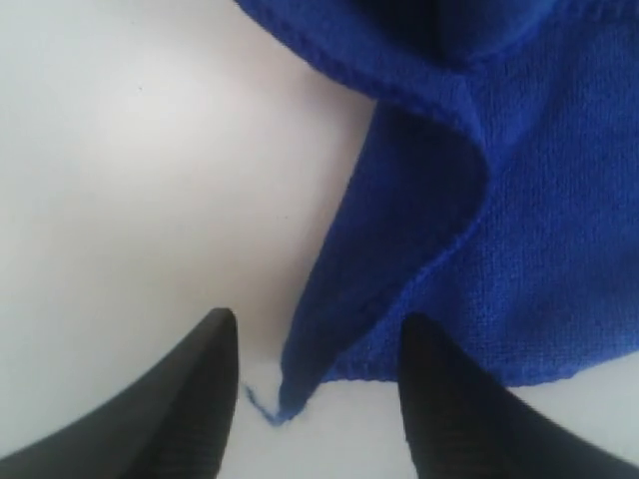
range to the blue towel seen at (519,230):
5.3 inches.
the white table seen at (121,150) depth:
6.2 inches.
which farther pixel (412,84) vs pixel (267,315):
Pixel (267,315).
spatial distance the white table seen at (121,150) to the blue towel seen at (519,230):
4.8 inches.
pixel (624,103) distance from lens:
5.1 inches.
